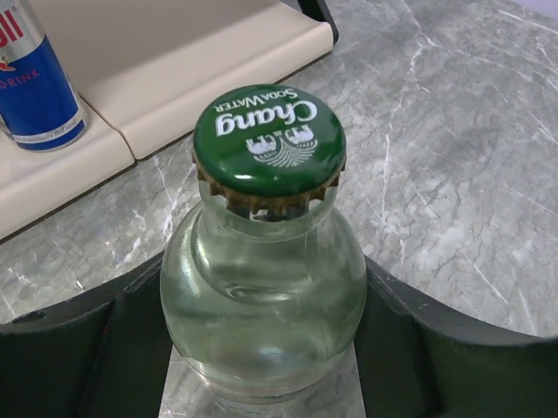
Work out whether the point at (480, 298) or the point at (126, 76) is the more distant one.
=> point at (126, 76)
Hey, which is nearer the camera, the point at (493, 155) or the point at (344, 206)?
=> point at (344, 206)
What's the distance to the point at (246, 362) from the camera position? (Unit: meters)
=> 0.096
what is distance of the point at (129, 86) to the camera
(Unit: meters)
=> 0.290
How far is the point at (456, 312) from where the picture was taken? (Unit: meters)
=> 0.083
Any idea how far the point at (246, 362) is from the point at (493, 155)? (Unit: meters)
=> 0.294
